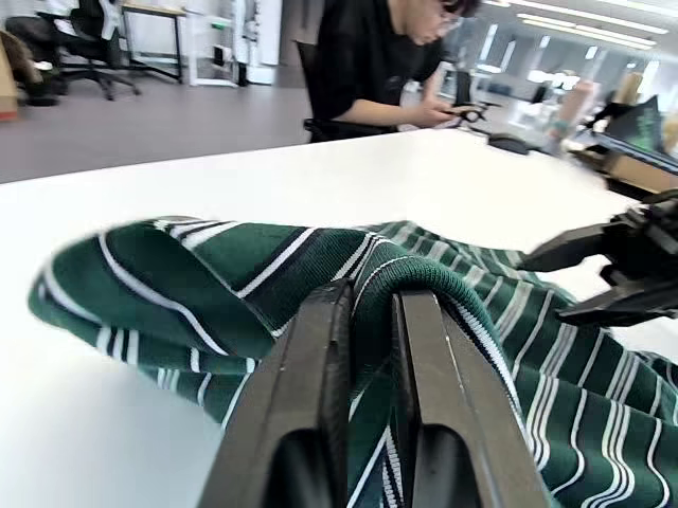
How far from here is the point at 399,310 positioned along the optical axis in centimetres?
7.2

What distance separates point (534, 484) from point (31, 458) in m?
0.218

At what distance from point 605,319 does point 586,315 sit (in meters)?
0.015

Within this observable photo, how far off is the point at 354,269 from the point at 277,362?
0.052m

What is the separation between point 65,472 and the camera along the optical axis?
15.1 centimetres

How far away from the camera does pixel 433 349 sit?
62mm

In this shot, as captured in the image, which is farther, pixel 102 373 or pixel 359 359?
pixel 102 373

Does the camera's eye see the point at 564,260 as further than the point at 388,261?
Yes

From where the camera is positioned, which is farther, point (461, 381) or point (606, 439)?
point (606, 439)

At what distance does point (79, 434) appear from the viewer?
0.164 meters

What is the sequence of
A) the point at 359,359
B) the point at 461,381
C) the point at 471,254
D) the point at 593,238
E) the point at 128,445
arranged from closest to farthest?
the point at 461,381 → the point at 359,359 → the point at 128,445 → the point at 593,238 → the point at 471,254

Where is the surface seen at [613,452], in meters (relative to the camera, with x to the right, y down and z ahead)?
(0.159, 0.109, 0.192)

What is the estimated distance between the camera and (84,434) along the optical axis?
0.540 feet

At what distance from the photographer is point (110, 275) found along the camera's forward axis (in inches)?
4.91

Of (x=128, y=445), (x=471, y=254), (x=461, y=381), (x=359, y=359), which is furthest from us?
(x=471, y=254)

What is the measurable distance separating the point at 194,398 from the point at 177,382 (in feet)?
0.044

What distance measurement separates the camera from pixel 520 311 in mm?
278

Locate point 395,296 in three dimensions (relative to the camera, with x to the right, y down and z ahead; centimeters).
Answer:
(1.1, 0.6, 7.8)

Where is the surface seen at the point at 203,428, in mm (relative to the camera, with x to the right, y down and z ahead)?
(-81, 87, 179)

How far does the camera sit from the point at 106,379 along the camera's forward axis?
0.189 metres

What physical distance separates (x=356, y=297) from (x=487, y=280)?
0.258 meters

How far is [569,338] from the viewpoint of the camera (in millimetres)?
261

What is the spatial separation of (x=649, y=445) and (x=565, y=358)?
0.070 metres
